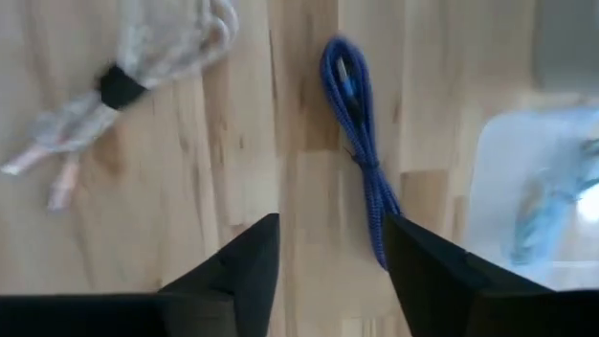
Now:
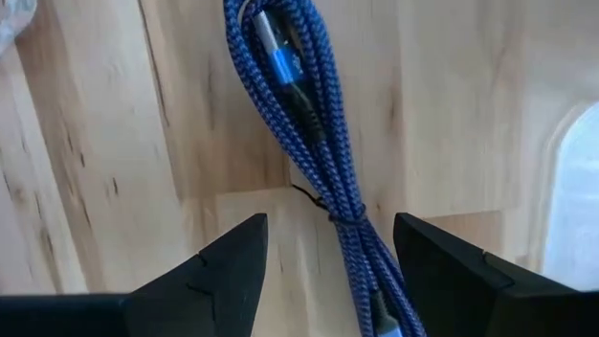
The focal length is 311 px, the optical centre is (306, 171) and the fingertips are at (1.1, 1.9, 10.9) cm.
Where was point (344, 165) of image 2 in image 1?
[372, 137]
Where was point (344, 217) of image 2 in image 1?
[370, 165]
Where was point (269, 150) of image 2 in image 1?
[330, 129]
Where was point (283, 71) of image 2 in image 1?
[348, 88]
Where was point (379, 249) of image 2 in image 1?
[386, 184]
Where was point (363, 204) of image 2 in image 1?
[378, 160]
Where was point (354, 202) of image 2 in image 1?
[375, 157]
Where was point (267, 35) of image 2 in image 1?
[342, 71]
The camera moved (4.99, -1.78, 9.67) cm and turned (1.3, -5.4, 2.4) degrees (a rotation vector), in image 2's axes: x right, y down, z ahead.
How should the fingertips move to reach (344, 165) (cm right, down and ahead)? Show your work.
Same point in image 1: (372, 137)
Lens distortion: small
With the camera's turn undone = (372, 137) rotated by (-1.3, 5.4, -2.4) degrees = (402, 140)
Shift in x = 402 - 344 = 58 px
Pixels from centre = 402 - 306 = 96 px
Depth = (focal length · move right - pixels from centre · move ahead) / shift = (311 · 4.99 - 96 · 9.67) / 58 = (1551.89 - 928.32) / 58 = 623.57 / 58 = 10.8 cm
Right of the camera = (x - centre x) · depth / focal length = (344 - 306) · 10.8 / 311 = 1.3 cm
Down from the camera = (y - centre y) · depth / focal length = (165 - 171) · 10.8 / 311 = -0.2 cm
Offset = (right, down, depth) - fingertips = (1.3, -0.2, 10.8) - (1.1, 1.9, 10.9) = (0.2, -2.1, -0.1) cm
Between the fingers? no
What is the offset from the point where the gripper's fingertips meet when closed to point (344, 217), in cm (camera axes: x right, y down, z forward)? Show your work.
Same point in image 1: (370, 165)
Lens distortion: small
With the camera's turn undone = (370, 165) rotated by (-1.3, 5.4, -2.4) degrees = (401, 169)
Shift in x = 401 - 344 = 57 px
Pixels from centre = 401 - 306 = 95 px
Depth = (focal length · move right - pixels from centre · move ahead) / shift = (311 · 4.99 - 95 · 9.67) / 57 = (1551.89 - 918.65) / 57 = 633.24 / 57 = 11.1 cm
Right of the camera = (x - centre x) · depth / focal length = (344 - 306) · 11.1 / 311 = 1.4 cm
Down from the camera = (y - centre y) · depth / focal length = (217 - 171) · 11.1 / 311 = 1.6 cm
Offset = (right, down, depth) - fingertips = (1.4, 1.6, 11.1) - (1.1, 1.9, 10.9) = (0.3, -0.3, 0.2) cm
Between the fingers? yes
